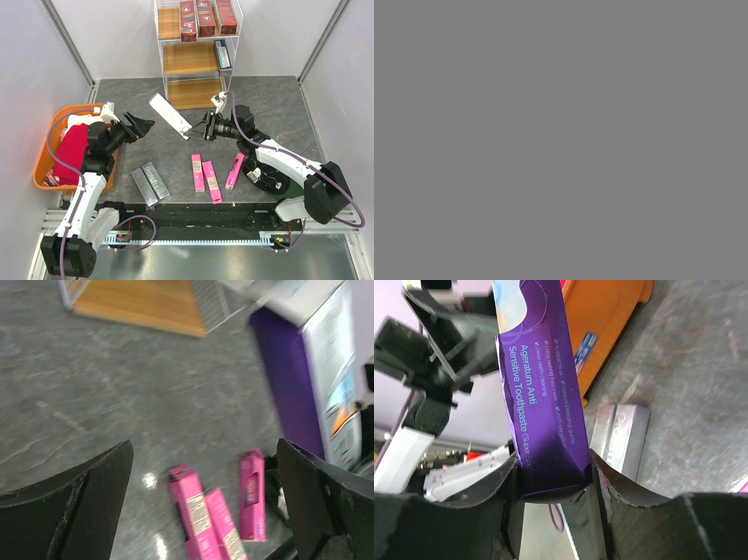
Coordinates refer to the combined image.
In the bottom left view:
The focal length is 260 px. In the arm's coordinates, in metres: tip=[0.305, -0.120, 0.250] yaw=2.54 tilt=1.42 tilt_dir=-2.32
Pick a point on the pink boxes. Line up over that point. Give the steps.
Pink boxes: pixel (203, 527)
Spot straight below the gripper: (60, 498)
Error right in the image ≈ 0.204 m
Error up in the image ≈ -0.022 m
Image right, in the arm's axes = (cos(yaw), sin(yaw)) = (cos(2.54), sin(2.54)) = (-0.824, 0.566)
Image up, in the arm's axes = (-sin(yaw), cos(yaw)) = (-0.566, -0.824)
Move = error right × image right + error up × image up = 0.204 × (-0.824, 0.566) + (-0.022) × (-0.566, -0.824) = (-0.156, 0.134) m
New position = tip + move = (0.305, -0.120) + (-0.156, 0.134) = (0.149, 0.014) m
Distance to move = √((-0.156)² + 0.134²) = 0.206 m
Lined up to begin with (within 0.02 m)? 0.206 ≥ 0.02, so no
